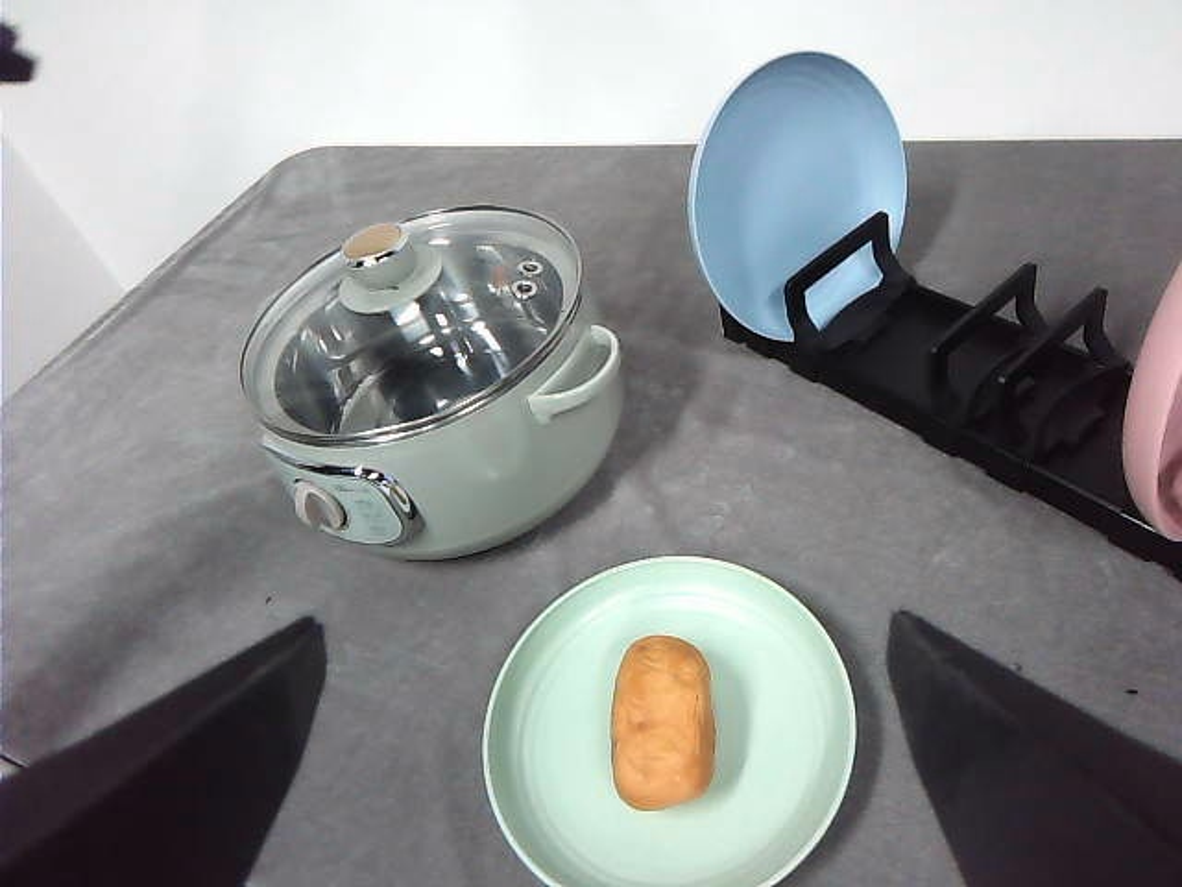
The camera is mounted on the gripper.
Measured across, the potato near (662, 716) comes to 5.1 cm.
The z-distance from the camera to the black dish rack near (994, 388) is 54.7 cm.
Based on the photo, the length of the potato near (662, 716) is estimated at 8.6 cm.
